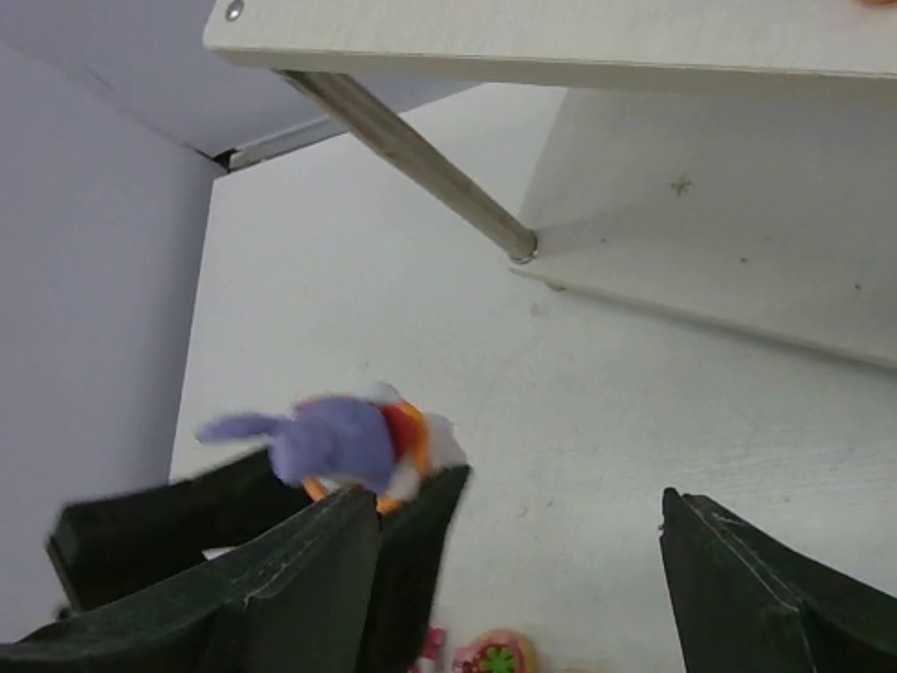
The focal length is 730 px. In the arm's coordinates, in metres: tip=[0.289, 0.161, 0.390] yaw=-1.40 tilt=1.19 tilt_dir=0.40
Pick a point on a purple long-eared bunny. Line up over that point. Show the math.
Purple long-eared bunny: pixel (334, 439)
Going straight down, the gripper lands at: (802, 532)
Error right in the image ≈ -0.085 m
Error up in the image ≈ 0.018 m
Image right, in the arm's axes = (cos(yaw), sin(yaw)) = (cos(-1.40), sin(-1.40)) = (0.170, -0.985)
Image up, in the arm's axes = (-sin(yaw), cos(yaw)) = (0.985, 0.170)
Move = error right × image right + error up × image up = -0.085 × (0.170, -0.985) + 0.018 × (0.985, 0.170) = (0.003, 0.087) m
New position = tip + move = (0.289, 0.161) + (0.003, 0.087) = (0.292, 0.248) m
Distance to move = √(0.003² + 0.087²) = 0.087 m
Already lined up (within 0.02 m)? 0.087 ≥ 0.02, so no
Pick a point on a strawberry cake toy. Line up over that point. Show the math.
Strawberry cake toy: pixel (498, 664)
Going straight down, the gripper lands at: (802, 532)
Error right in the image ≈ -0.206 m
Error up in the image ≈ -0.090 m
Image right, in the arm's axes = (cos(yaw), sin(yaw)) = (cos(-1.40), sin(-1.40)) = (0.170, -0.985)
Image up, in the arm's axes = (-sin(yaw), cos(yaw)) = (0.985, 0.170)
Move = error right × image right + error up × image up = -0.206 × (0.170, -0.985) + (-0.090) × (0.985, 0.170) = (-0.124, 0.188) m
New position = tip + move = (0.289, 0.161) + (-0.124, 0.188) = (0.165, 0.349) m
Distance to move = √((-0.124)² + 0.188²) = 0.225 m
Already lined up (within 0.02 m)? 0.225 ≥ 0.02, so no
